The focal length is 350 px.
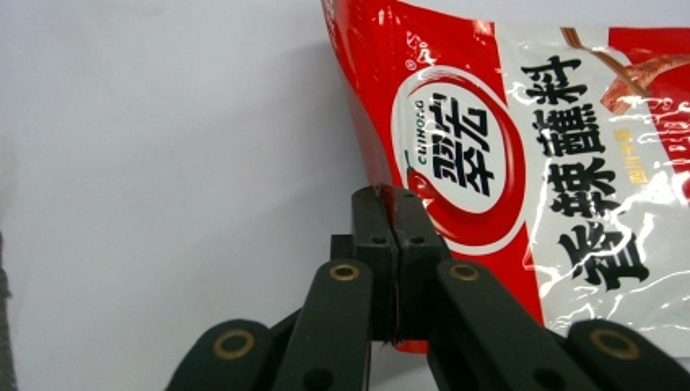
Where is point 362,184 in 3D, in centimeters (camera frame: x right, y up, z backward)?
(0.8, 0.4, -14.6)

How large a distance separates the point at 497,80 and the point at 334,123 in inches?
3.12

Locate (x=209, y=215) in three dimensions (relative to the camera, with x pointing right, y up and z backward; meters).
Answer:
(-0.051, -0.008, -0.134)

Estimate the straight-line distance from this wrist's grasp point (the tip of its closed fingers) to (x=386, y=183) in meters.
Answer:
0.012

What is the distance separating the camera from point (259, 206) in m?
0.138

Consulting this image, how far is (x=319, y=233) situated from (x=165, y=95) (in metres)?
0.095

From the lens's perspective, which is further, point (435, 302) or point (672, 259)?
point (672, 259)

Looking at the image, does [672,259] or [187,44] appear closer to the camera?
[672,259]

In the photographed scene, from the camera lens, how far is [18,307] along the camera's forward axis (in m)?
0.116

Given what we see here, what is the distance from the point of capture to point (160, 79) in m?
0.160

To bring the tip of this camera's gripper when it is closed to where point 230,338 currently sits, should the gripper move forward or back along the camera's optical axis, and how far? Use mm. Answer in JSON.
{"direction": "back", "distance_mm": 56}

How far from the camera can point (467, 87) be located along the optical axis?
0.155 m

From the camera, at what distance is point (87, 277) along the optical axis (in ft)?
0.395

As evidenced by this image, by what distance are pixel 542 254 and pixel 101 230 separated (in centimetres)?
16.4

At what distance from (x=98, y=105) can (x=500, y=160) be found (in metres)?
0.173

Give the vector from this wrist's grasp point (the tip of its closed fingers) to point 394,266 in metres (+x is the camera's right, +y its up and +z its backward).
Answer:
(0.001, -0.010, 0.032)

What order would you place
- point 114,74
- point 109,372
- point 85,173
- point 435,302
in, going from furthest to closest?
point 114,74, point 85,173, point 109,372, point 435,302

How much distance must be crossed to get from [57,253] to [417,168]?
131mm

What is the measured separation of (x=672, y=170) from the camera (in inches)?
5.58

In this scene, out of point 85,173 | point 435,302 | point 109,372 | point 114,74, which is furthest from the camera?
point 114,74

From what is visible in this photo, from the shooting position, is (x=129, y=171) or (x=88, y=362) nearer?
(x=88, y=362)

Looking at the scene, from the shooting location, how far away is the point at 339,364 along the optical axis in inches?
1.96

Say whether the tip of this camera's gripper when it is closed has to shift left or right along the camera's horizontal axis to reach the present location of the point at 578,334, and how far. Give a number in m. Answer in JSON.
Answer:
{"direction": "right", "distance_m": 0.027}

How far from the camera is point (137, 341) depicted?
0.376 feet

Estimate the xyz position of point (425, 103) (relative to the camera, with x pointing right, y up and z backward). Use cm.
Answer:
(3.4, 3.7, -14.5)

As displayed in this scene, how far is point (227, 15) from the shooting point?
182mm

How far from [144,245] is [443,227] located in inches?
4.34
